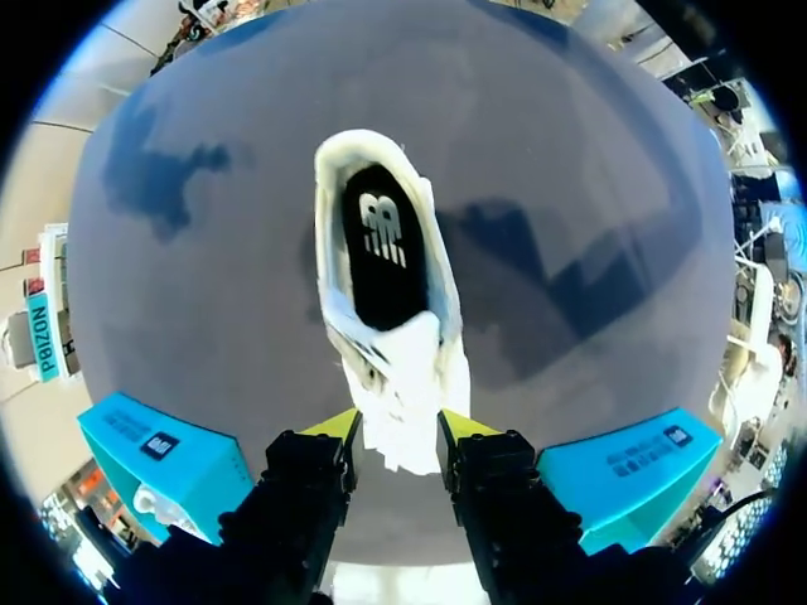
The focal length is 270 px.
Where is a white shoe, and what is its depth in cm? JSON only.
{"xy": [387, 289], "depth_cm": 20.5}
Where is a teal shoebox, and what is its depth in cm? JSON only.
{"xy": [208, 460], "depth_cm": 22.5}
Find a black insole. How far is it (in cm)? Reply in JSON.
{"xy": [380, 219], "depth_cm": 19.1}
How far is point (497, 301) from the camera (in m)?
0.24
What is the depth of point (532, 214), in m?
0.23
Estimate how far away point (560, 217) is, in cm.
22.6
